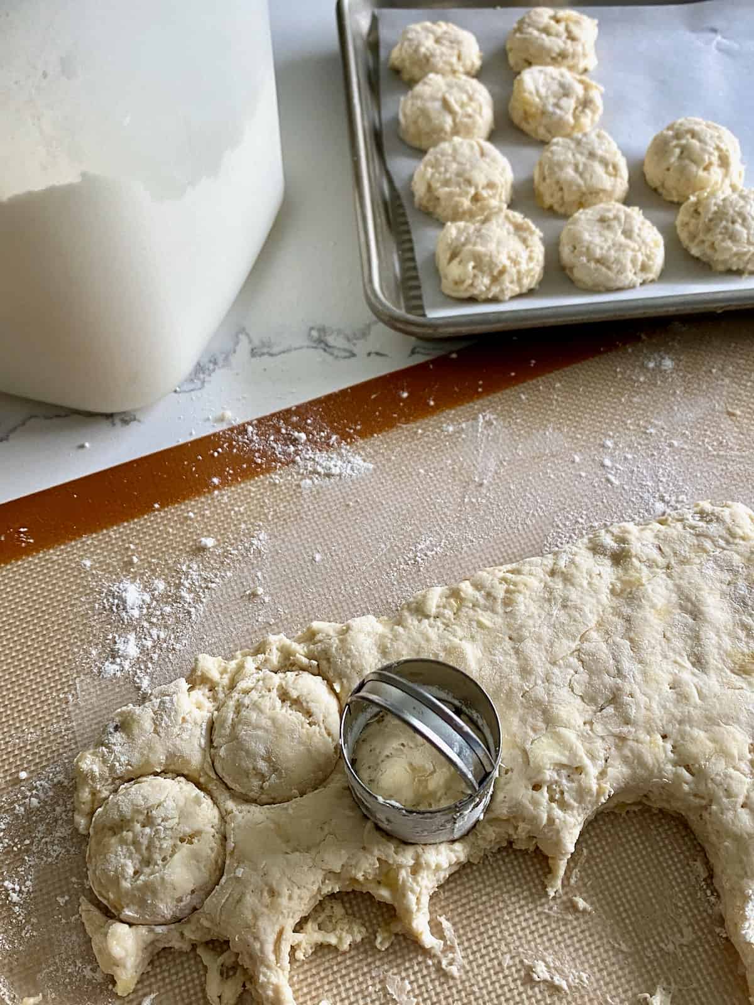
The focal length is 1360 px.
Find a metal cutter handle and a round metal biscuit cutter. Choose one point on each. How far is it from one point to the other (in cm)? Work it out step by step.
Metal cutter handle: at (428, 723), depth ≈ 52.5 cm
Round metal biscuit cutter: at (442, 728), depth ≈ 52.8 cm
Gap across the image ≈ 0.6 cm
Depth gap = 52.8 − 52.5 = 0.3 cm
Straight-line distance = √(gap across the image² + depth gap²) = √(0.6² + 0.3²) = 0.7 cm
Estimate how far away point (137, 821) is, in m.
0.554
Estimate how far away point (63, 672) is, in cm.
64.0
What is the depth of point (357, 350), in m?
0.767
